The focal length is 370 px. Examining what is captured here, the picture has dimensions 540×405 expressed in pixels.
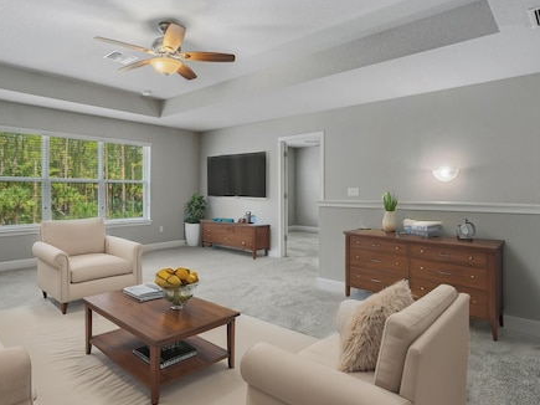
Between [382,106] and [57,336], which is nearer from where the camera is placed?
[57,336]

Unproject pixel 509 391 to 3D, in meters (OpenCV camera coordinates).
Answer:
(1.45, 1.16, 2.43)

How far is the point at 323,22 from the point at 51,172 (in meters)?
4.67

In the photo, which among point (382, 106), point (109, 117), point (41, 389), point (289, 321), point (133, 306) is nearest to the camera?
point (41, 389)

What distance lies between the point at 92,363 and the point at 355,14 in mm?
3523

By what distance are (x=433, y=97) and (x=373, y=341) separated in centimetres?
385

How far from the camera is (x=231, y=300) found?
4.04 m

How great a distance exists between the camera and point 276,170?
6570mm

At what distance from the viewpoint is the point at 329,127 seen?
5.63 metres

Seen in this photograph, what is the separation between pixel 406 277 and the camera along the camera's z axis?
3810mm

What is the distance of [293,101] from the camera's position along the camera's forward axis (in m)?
5.13

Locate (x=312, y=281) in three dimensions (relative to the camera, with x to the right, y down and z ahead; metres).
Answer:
(0.54, 1.04, 4.96)

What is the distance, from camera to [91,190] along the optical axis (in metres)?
6.14

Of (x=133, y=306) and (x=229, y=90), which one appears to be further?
(x=229, y=90)

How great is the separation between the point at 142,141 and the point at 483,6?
5.50 metres

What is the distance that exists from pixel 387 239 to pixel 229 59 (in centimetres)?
236

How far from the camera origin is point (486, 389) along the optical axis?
8.04 ft

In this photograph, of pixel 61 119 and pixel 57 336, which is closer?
pixel 57 336

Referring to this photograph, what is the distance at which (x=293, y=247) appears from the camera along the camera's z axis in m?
7.72

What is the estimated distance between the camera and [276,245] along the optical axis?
6.62 meters

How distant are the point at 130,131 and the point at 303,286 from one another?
4.22 meters

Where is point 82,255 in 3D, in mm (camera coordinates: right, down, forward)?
(-2144, 602, 4001)

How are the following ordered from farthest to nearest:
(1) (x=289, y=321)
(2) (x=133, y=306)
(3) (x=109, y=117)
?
(3) (x=109, y=117), (1) (x=289, y=321), (2) (x=133, y=306)
